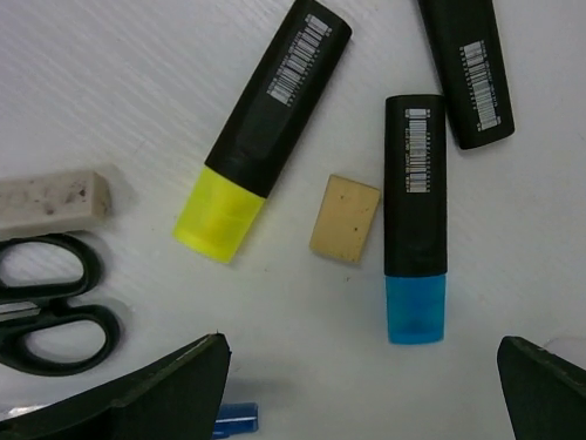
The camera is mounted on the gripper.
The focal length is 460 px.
sideways move needed to align with the beige eraser @ (349, 202)?

0.5cm to the left, approximately.

What is the projected distance from the fingertips to the yellow highlighter @ (264, 128) along the approach direction?

7.5cm ahead.

Where does the blue highlighter @ (415, 182) sit laterally compared with the fingertips?

It's 2.1cm to the right.

Sideways adjustment for the yellow highlighter @ (264, 128)?

Roughly 3.7cm to the left.

